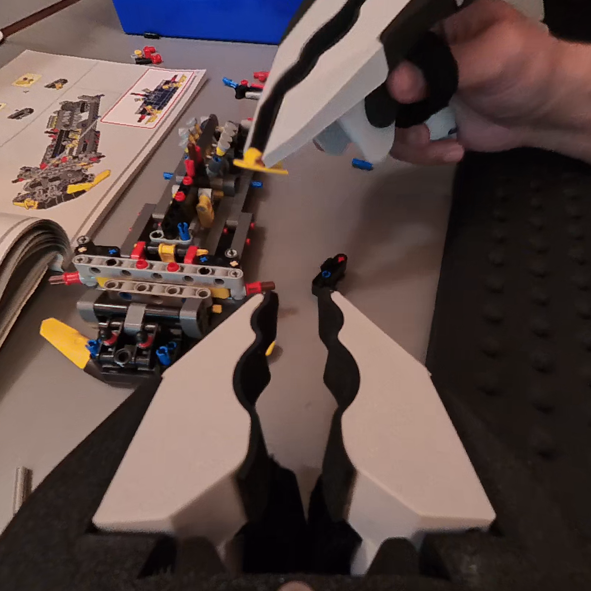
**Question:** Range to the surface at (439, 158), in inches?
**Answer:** About 9.8 inches.

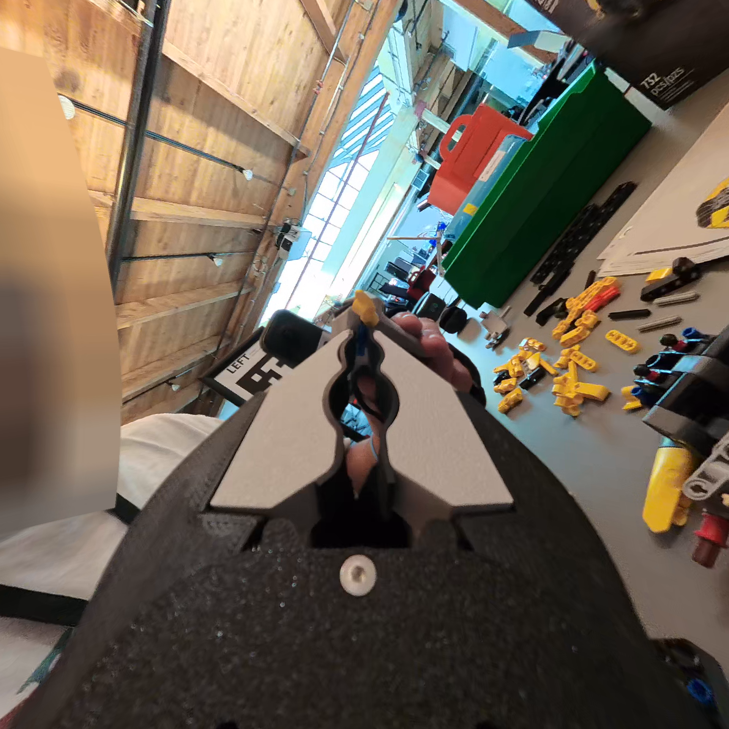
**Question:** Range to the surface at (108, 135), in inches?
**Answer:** About 96.8 inches.

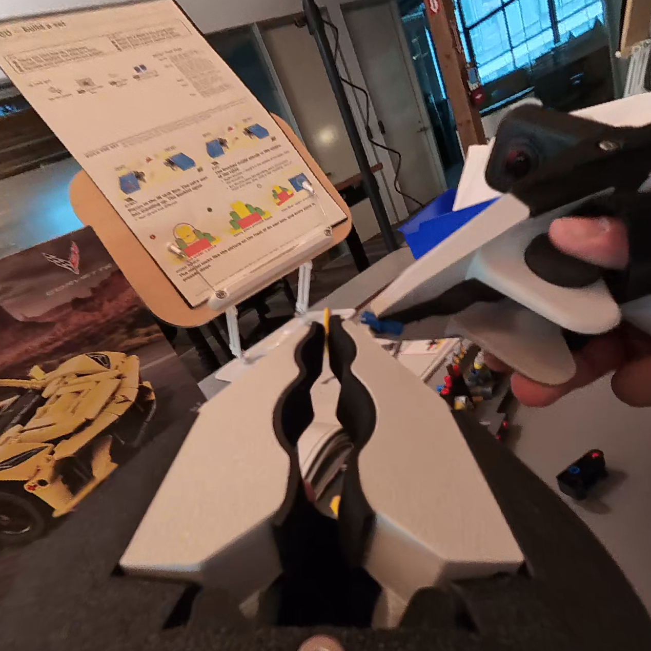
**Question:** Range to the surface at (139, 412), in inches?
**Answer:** About 17.2 inches.

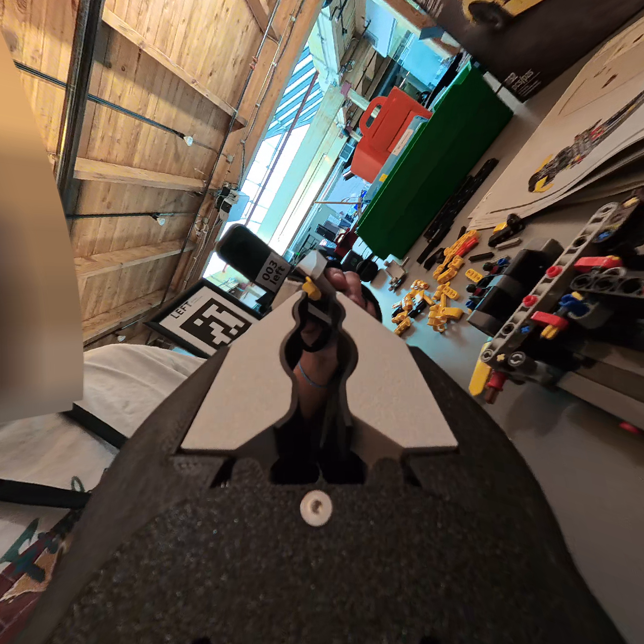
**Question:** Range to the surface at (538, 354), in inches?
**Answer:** About 4.9 inches.

